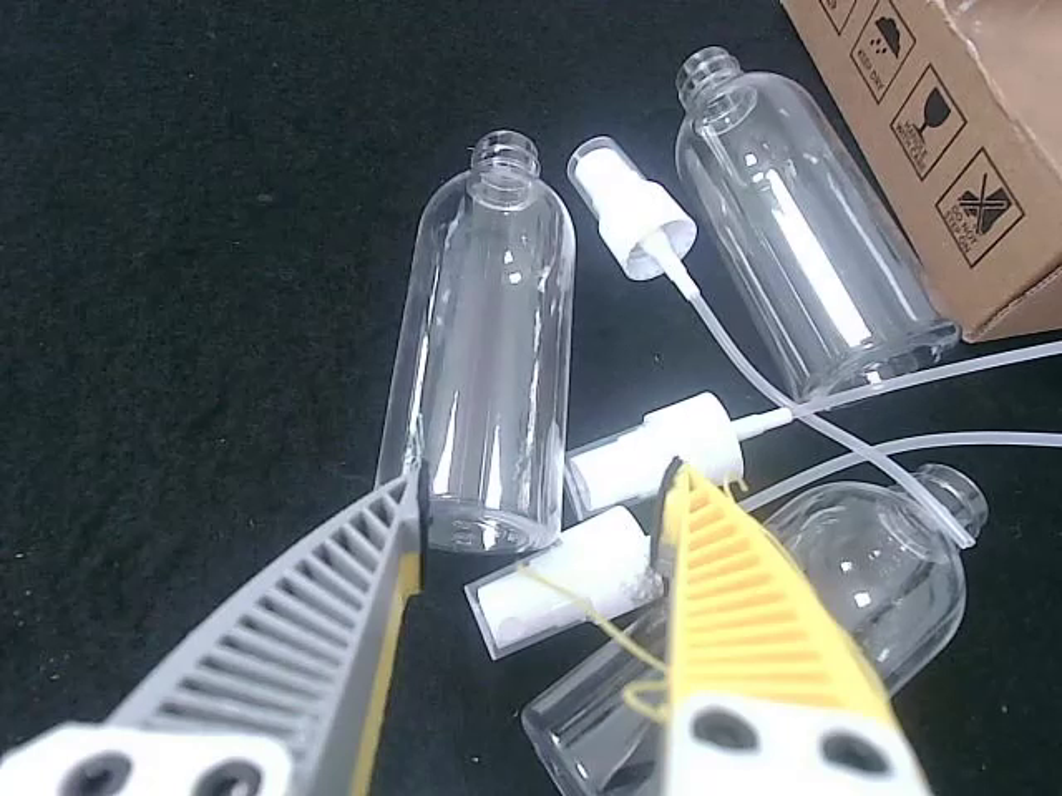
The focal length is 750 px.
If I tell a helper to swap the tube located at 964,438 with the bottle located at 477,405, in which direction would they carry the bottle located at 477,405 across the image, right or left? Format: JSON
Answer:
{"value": "right"}
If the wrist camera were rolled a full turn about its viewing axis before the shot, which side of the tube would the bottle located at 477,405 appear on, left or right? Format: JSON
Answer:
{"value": "left"}
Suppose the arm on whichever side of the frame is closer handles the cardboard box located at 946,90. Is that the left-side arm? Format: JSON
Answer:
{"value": "no"}
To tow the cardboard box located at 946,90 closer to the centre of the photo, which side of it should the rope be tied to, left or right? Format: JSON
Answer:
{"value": "left"}
